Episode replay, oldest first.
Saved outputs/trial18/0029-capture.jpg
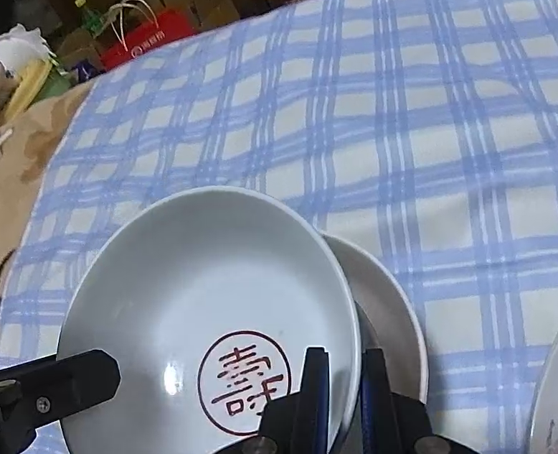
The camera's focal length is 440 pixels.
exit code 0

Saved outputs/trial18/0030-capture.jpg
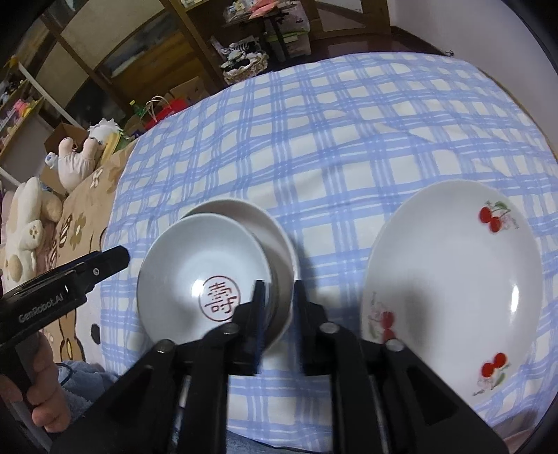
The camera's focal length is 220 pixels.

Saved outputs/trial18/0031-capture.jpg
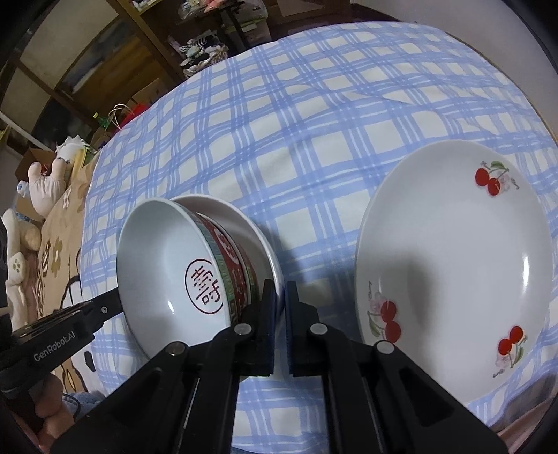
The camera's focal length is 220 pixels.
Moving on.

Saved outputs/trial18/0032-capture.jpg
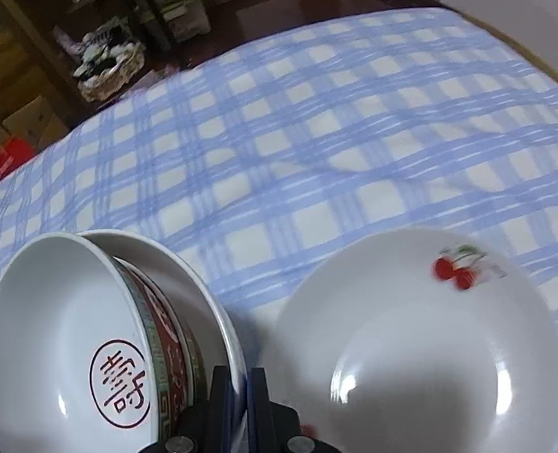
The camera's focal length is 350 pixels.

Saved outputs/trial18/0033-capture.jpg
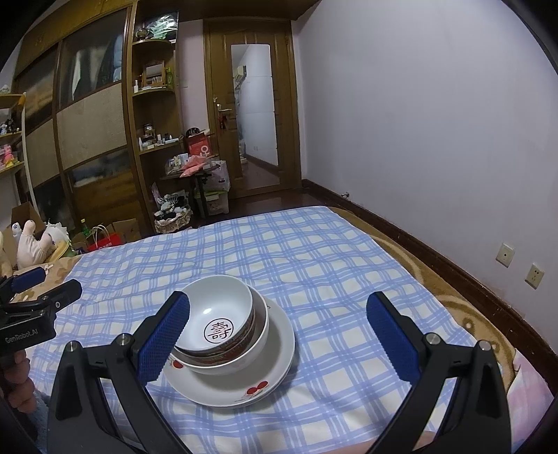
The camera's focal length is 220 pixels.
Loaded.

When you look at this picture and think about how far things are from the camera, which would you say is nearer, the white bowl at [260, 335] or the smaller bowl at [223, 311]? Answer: the white bowl
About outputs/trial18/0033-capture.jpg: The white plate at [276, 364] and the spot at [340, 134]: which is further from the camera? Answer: the spot at [340, 134]
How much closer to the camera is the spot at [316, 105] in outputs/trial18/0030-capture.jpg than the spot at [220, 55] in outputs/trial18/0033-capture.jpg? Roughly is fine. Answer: 1.21 meters
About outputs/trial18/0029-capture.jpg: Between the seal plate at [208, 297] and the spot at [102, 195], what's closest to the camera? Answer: the seal plate at [208, 297]
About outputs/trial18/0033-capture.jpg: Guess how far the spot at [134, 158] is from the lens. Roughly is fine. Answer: roughly 1.17 meters
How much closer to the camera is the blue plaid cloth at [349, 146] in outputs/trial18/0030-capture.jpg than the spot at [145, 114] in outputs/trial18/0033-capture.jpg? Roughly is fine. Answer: 1.04 meters
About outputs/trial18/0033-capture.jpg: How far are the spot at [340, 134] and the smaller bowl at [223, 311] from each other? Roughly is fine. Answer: roughly 1.69 meters
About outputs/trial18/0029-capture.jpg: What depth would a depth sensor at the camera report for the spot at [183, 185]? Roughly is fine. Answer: roughly 0.35 meters
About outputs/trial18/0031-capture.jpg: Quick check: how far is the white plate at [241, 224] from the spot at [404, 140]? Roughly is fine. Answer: roughly 0.15 meters
